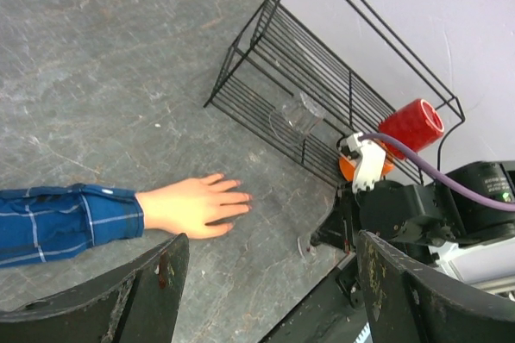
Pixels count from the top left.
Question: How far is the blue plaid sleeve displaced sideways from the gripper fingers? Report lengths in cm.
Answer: Left by 23.5 centimeters

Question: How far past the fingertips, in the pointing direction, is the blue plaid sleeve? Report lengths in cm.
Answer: Around 11.5 centimeters

